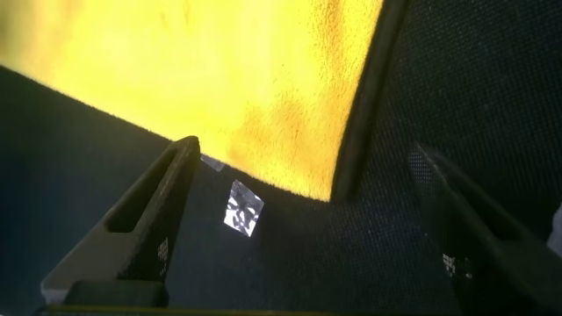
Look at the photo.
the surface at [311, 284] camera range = 15 cm
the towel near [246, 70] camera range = 14 cm
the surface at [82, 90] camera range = 17 cm
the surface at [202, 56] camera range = 15 cm
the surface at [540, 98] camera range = 11 cm
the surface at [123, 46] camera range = 16 cm
